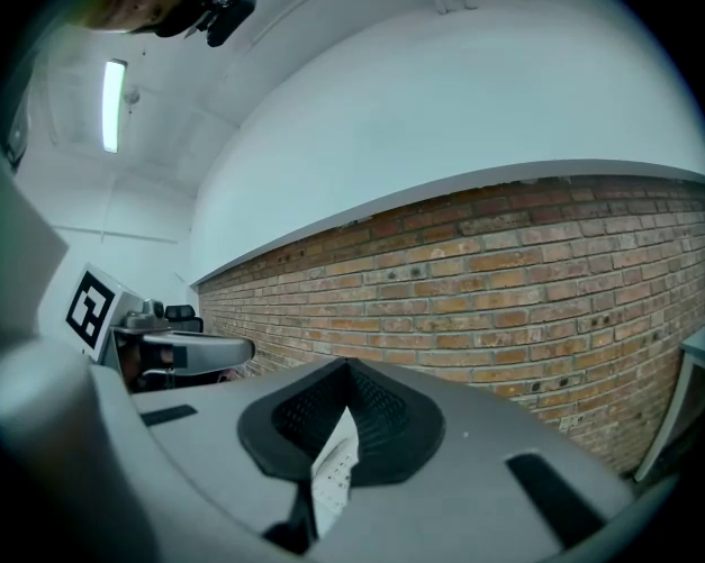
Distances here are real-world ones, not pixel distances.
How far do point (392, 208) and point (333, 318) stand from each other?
1.621 ft

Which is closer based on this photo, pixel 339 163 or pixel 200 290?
pixel 339 163

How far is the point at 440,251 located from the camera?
50.4 centimetres

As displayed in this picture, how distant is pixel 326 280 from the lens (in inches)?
29.16

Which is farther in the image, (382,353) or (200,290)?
(200,290)

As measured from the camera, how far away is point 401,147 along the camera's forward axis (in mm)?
426

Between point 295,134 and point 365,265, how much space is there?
820 millimetres

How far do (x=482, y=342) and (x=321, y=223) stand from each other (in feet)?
2.226

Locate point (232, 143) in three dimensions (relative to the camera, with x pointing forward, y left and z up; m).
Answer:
(1.402, 1.415, 1.619)

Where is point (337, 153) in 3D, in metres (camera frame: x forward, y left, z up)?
(0.553, 0.056, 0.487)

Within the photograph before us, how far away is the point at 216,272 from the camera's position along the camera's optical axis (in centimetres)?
131.2

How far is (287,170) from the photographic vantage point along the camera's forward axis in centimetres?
71.5

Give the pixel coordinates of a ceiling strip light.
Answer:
[110,100]

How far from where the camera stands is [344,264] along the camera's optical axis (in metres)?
0.694

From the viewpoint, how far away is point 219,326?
1494mm

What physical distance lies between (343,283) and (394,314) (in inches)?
9.42

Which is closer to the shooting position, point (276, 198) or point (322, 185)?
point (322, 185)

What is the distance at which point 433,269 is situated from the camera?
1.691 feet
